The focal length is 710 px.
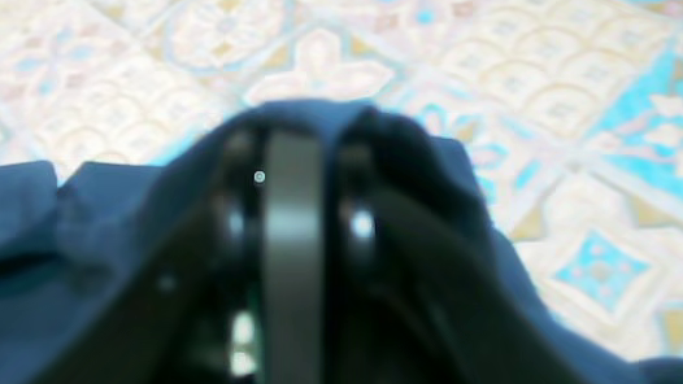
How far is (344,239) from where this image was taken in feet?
0.312

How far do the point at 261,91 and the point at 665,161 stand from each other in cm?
20.7

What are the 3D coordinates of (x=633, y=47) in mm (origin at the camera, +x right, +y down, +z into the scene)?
(142, -71, 357)

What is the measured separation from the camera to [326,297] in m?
0.097

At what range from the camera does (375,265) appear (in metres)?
0.092

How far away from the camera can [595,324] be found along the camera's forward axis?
0.927 feet

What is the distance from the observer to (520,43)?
0.374 metres

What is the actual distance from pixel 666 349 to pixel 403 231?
219mm

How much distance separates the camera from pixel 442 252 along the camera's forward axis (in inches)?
3.49

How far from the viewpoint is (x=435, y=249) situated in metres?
0.089

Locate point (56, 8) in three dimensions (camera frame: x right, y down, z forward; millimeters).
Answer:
(-201, -129, 492)

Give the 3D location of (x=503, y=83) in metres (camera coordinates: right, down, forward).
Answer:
(0.080, -0.054, 0.362)

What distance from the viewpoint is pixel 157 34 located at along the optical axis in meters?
0.449

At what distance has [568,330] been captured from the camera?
0.930 ft
